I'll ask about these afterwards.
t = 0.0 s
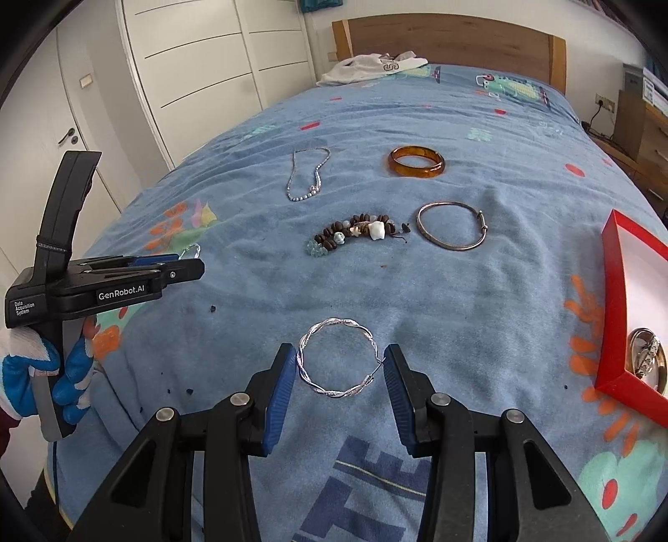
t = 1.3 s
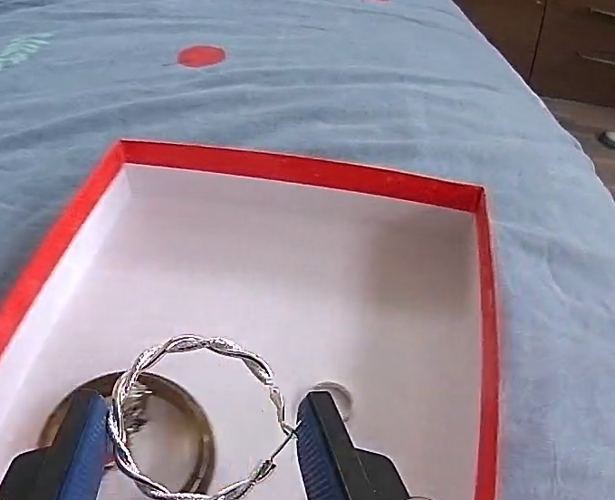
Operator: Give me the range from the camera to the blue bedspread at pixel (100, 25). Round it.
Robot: 54 centimeters
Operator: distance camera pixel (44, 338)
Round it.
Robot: 24 centimeters
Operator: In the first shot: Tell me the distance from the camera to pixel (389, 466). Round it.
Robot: 12 centimeters
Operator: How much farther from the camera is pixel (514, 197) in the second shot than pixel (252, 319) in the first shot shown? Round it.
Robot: 15 centimeters
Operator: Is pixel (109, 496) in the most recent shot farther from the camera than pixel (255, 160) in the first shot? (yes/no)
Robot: no
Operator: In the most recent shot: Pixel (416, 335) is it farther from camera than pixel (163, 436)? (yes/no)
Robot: yes
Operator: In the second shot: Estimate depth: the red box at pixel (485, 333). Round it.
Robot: 23 centimeters
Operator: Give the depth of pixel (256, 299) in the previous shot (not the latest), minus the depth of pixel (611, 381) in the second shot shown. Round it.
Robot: -4 centimeters
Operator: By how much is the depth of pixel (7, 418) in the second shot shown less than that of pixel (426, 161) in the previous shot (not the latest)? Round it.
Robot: 9 centimeters
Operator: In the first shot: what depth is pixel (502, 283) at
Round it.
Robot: 17 centimeters
